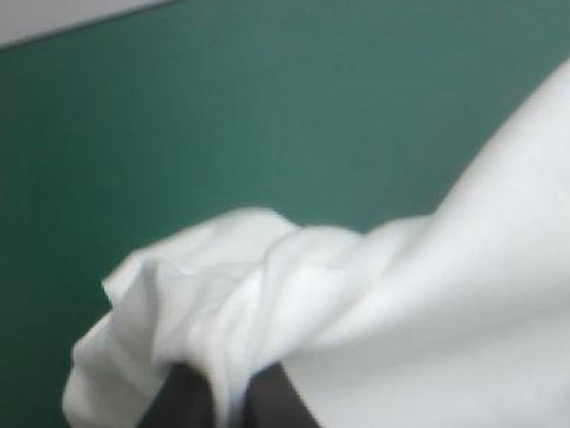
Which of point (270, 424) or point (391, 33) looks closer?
point (270, 424)

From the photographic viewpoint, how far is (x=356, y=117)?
0.980 ft

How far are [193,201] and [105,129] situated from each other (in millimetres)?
54

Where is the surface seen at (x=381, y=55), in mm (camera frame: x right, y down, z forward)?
(42, -69, 312)

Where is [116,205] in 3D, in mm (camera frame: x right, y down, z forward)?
(-69, -4, 283)

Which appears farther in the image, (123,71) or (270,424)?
(123,71)

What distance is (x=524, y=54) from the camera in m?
0.310

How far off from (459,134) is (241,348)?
21.2 cm

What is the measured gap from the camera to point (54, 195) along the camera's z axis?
0.285 meters

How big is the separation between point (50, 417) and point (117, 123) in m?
0.125

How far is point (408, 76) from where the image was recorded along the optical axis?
307 mm

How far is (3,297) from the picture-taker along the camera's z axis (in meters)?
0.266

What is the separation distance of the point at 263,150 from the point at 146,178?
1.99 inches

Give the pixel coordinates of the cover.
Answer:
[457, 355]

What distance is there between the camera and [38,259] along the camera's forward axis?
0.273 meters

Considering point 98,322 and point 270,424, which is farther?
point 98,322

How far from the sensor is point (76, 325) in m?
0.261

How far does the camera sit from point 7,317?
262 millimetres
